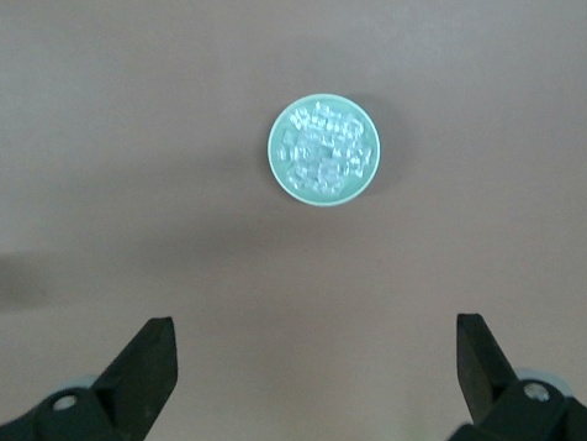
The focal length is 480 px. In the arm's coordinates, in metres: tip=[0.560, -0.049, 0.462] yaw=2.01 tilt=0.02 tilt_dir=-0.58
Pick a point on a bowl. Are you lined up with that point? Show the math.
Bowl: pixel (324, 148)
Spot straight below the gripper: (341, 154)
Error right in the picture ≈ -0.021 m
Error up in the picture ≈ 0.008 m
Picture right, in the arm's axes = (cos(yaw), sin(yaw)) = (cos(2.01), sin(2.01)) = (-0.425, 0.905)
Picture up, in the arm's axes = (-sin(yaw), cos(yaw)) = (-0.905, -0.425)
Move = error right · picture right + error up · picture up = -0.021 · (-0.425, 0.905) + 0.008 · (-0.905, -0.425) = (0.002, -0.022) m
Goal = tip + move = (0.560, -0.049) + (0.002, -0.022) = (0.562, -0.071) m
Distance to move = √(0.002² + (-0.022)²) = 0.022 m
Lined up (within 0.02 m)? 0.022 ≥ 0.02, so no
